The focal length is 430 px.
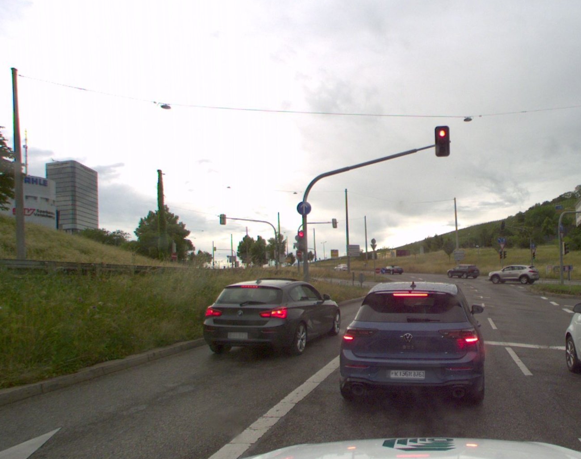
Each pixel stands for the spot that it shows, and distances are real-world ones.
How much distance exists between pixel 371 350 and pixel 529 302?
17.7m

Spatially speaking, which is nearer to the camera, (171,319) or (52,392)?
(52,392)

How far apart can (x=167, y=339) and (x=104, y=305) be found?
155 cm

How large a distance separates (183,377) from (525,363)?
18.0ft

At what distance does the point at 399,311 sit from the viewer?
4712 mm

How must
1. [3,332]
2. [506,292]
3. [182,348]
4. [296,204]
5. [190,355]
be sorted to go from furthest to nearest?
[506,292], [296,204], [182,348], [190,355], [3,332]

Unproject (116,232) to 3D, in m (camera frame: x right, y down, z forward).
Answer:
(-25.06, 0.87, 77.32)

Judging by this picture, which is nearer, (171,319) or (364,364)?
(364,364)

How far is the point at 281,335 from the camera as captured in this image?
7892 millimetres

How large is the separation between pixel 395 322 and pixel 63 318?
5.98m

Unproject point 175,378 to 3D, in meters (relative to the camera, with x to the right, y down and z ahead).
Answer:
(-1.58, 2.19, 6.92)

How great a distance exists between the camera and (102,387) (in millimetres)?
6709

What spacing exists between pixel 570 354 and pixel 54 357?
25.5 feet

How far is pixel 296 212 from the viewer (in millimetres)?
18836

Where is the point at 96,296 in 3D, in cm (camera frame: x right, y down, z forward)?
(-341, 129, 937)

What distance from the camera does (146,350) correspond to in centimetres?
872

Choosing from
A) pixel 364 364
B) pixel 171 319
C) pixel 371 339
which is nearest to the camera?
pixel 364 364

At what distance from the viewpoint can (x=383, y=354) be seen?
15.1ft

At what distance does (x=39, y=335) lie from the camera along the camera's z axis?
7.51 metres

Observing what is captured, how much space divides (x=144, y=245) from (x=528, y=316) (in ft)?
158

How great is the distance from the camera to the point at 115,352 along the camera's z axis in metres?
8.24

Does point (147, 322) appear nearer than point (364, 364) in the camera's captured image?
No

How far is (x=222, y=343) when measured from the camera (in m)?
8.05
